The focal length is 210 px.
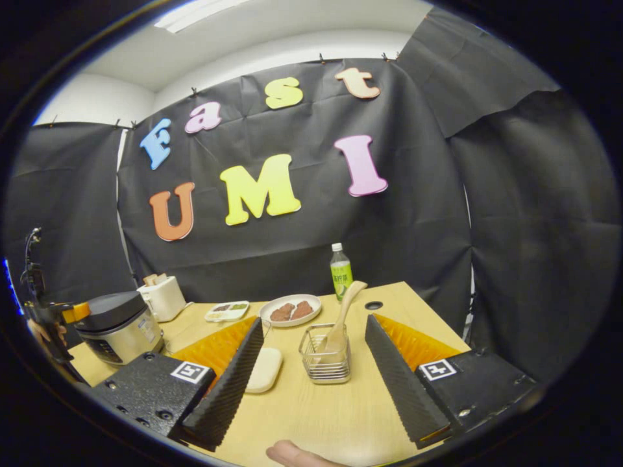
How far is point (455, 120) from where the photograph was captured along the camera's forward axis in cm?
59.8

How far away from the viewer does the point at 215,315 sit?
640 mm

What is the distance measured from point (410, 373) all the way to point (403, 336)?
39mm

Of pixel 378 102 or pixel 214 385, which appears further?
pixel 378 102

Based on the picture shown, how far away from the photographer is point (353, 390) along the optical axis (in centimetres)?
23.9

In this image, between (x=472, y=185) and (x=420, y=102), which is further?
(x=420, y=102)

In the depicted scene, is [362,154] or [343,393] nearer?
[343,393]

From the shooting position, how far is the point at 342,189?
83.6 cm

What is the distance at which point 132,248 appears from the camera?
2.910 ft

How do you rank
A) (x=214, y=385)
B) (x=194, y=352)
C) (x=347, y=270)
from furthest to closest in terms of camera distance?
(x=347, y=270) → (x=194, y=352) → (x=214, y=385)

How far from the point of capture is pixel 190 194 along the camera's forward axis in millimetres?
909

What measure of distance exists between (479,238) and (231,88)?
60.66 inches

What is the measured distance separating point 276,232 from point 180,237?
512 mm

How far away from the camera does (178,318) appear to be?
2.105 ft

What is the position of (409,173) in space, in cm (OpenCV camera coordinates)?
(41.7, -29.3, 79.4)

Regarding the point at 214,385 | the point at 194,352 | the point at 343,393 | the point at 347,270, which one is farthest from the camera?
the point at 347,270

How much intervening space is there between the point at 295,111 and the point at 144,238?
110.7 cm

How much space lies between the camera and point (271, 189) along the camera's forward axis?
893mm

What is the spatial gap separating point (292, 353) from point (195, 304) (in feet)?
2.143

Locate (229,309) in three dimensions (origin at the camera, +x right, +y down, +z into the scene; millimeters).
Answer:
(-305, 321, 690)

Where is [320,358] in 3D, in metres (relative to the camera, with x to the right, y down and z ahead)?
(0.015, 0.220, 0.272)

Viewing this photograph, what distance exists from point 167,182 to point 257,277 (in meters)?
0.764

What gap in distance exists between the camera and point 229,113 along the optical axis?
879 millimetres
